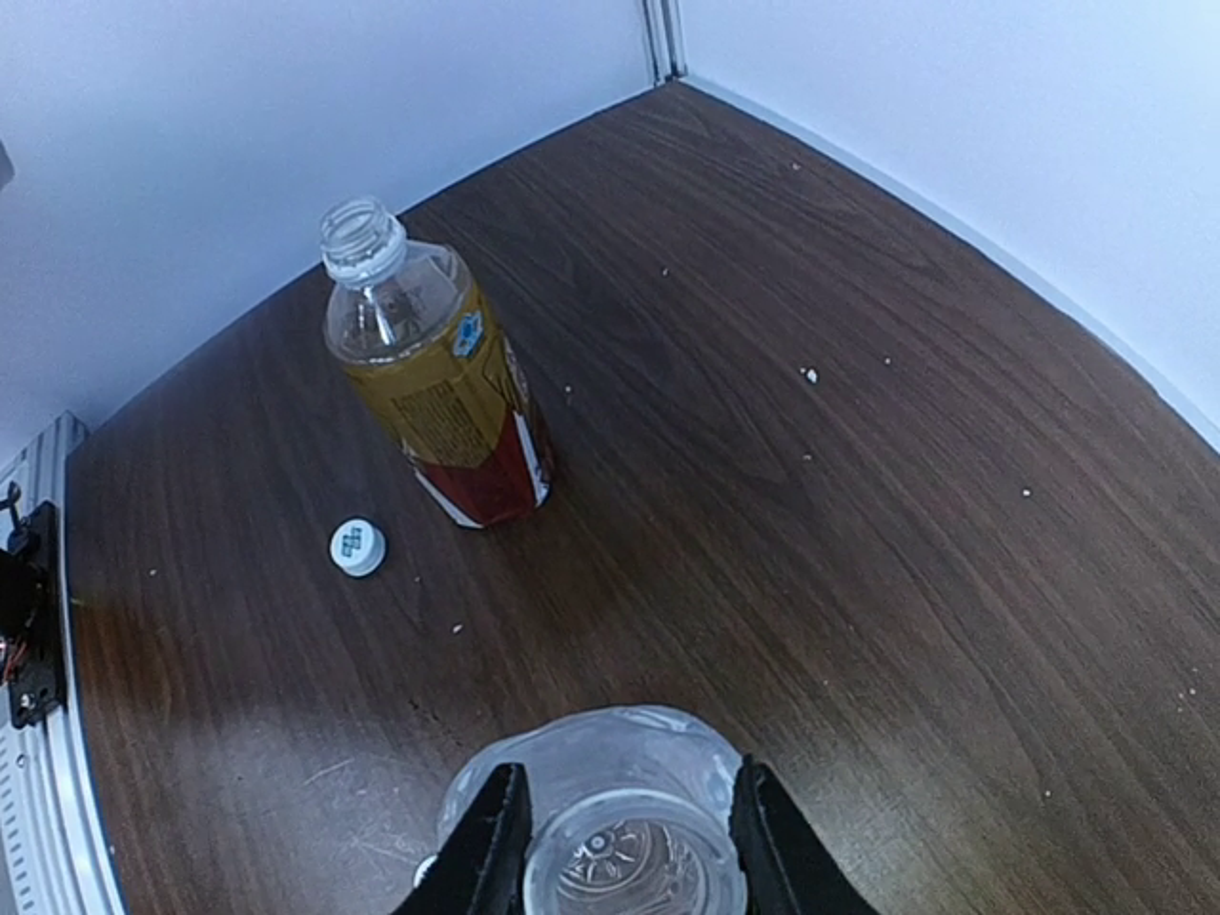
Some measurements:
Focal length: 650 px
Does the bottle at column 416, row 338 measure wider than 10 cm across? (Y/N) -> N
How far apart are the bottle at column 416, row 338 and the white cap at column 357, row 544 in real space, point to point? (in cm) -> 16.0
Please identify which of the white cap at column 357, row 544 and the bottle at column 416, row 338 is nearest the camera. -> bottle
